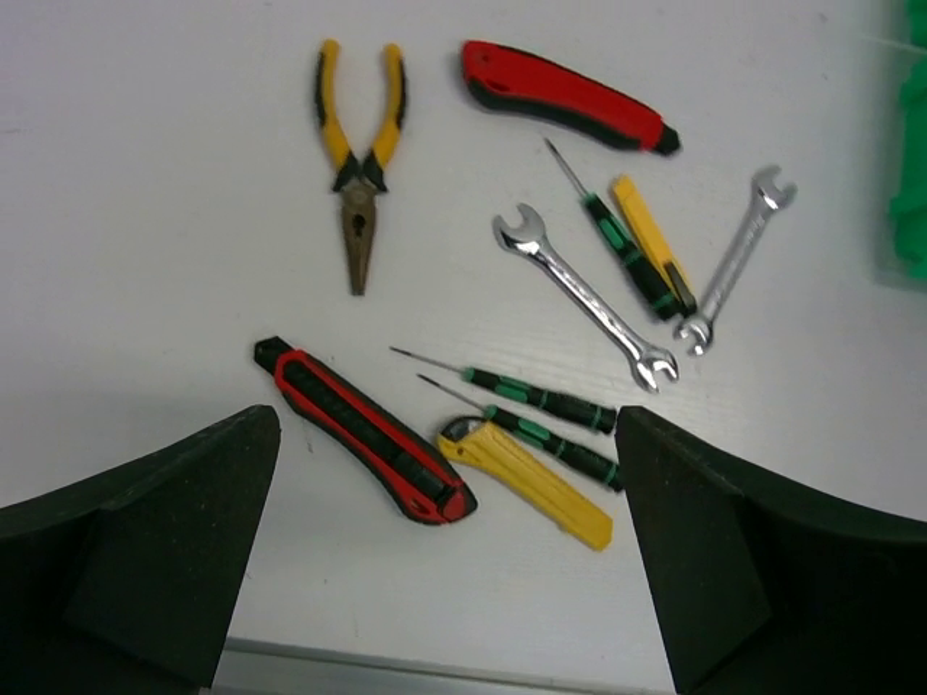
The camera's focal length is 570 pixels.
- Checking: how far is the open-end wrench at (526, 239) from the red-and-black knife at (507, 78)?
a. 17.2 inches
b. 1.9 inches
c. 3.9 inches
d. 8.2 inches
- c
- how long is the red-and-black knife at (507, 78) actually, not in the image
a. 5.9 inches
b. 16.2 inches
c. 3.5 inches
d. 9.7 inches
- a
